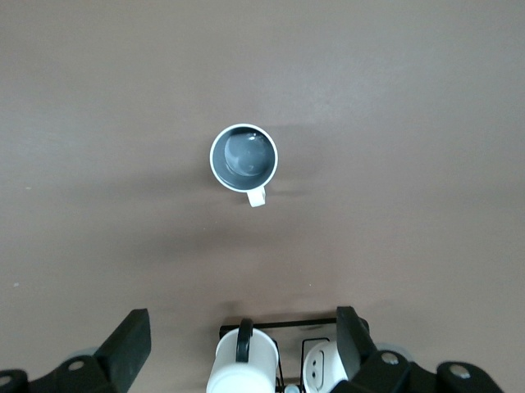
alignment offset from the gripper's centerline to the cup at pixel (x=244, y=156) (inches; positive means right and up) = -0.6, +3.3
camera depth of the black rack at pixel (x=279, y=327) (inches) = 20.9
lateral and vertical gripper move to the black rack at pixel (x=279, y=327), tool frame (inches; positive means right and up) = +1.5, -7.9
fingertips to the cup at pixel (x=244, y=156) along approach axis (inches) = 12.5
